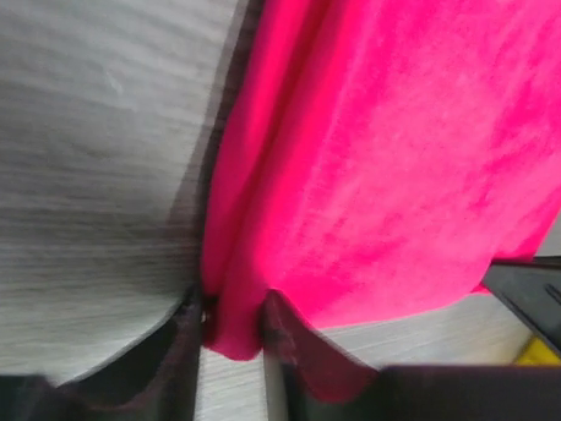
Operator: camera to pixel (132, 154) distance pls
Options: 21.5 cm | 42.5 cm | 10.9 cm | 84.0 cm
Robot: 10.9 cm
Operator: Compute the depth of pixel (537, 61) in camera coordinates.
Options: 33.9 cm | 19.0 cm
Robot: 19.0 cm
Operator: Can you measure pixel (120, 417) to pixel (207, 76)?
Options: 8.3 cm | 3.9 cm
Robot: 8.3 cm
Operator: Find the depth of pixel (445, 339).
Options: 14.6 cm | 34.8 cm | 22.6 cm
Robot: 34.8 cm
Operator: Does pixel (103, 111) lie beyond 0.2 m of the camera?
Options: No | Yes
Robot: No
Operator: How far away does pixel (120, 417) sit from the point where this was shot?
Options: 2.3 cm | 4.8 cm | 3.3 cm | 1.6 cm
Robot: 4.8 cm
